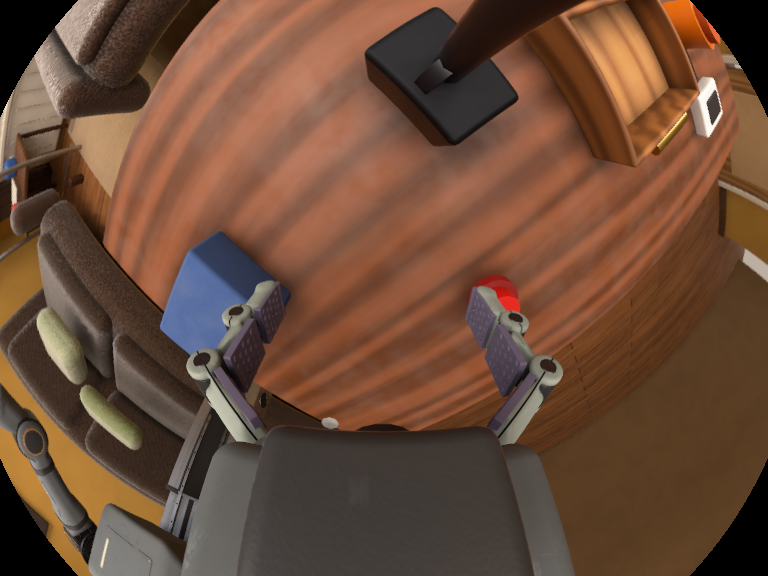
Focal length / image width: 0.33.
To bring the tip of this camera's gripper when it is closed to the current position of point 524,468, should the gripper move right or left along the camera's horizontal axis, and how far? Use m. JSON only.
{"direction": "right", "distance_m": 0.034}

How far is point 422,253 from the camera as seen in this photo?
0.737ft

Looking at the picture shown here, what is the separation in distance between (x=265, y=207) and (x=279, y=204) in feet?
0.046

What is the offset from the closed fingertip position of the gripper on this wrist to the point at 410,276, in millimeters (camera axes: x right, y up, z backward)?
(29, 18, -97)

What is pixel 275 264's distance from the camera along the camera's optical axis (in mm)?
227

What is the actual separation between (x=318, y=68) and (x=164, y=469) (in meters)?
1.992

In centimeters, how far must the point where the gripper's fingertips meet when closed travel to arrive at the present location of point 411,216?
9.9

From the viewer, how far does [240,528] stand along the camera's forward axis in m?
0.025

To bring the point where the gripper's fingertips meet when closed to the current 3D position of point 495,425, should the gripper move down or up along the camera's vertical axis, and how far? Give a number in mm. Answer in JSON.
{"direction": "down", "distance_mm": 36}

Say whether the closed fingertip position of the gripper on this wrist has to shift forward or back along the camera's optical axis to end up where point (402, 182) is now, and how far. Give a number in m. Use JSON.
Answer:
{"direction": "forward", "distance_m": 0.052}

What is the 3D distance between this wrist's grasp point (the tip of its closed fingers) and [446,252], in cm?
11.1

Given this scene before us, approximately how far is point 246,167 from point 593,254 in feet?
1.222

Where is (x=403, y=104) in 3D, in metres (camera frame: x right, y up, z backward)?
(0.013, 0.120, -0.135)

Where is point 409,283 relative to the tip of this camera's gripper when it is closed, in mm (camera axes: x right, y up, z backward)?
(29, 11, -101)

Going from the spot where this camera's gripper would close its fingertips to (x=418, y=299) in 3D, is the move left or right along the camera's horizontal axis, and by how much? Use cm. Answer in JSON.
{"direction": "right", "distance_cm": 3.9}

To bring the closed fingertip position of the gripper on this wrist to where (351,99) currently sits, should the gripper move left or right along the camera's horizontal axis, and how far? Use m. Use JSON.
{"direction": "left", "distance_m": 0.021}

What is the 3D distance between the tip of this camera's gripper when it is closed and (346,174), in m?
0.112

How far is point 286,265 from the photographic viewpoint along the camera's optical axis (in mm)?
228

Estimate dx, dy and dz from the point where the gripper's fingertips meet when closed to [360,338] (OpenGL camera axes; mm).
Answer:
(-22, -49, -135)

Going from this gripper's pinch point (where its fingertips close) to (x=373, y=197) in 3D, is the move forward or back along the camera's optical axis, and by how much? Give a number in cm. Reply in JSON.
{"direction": "forward", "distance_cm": 5.9}
